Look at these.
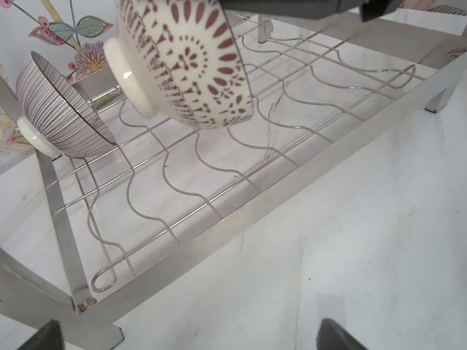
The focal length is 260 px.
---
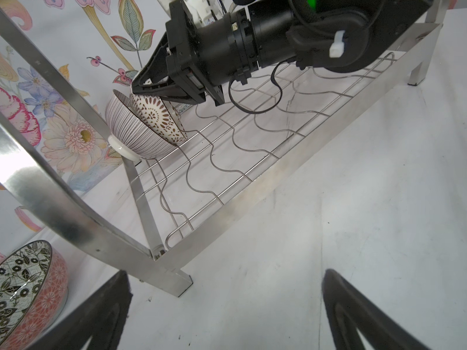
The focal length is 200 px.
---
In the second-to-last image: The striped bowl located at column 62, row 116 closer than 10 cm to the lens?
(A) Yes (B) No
B
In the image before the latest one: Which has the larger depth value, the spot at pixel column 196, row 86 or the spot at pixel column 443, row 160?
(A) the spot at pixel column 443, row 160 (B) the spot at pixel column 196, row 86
A
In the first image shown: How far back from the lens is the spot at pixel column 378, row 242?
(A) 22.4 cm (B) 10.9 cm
A
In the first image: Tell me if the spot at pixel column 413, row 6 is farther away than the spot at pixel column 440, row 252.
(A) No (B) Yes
B
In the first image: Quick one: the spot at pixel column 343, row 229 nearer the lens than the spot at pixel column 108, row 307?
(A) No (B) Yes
A
